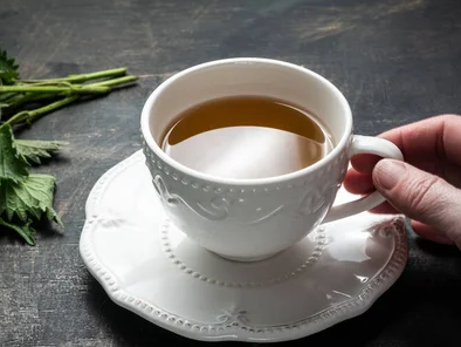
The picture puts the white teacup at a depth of 21.1 inches.
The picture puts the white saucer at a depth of 22.9 inches.
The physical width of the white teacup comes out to 3.6 inches.
